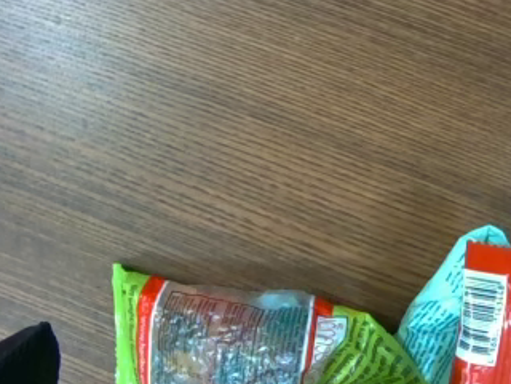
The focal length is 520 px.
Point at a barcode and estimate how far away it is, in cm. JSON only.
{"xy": [483, 306], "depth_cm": 18.7}
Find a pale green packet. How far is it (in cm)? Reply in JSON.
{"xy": [241, 362], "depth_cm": 20.4}
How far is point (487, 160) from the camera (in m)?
0.23
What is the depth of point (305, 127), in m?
0.24
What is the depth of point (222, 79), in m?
0.24
